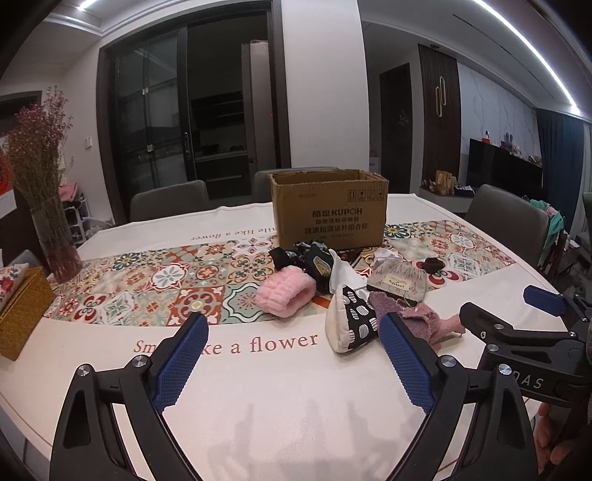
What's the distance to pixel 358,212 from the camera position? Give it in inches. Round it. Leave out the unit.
17
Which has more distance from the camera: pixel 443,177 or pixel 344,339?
pixel 443,177
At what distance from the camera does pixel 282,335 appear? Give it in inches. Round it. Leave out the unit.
12
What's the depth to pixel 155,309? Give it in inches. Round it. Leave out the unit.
13
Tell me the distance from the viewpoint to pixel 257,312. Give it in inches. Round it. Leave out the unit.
13
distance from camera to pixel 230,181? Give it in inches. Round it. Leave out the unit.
134
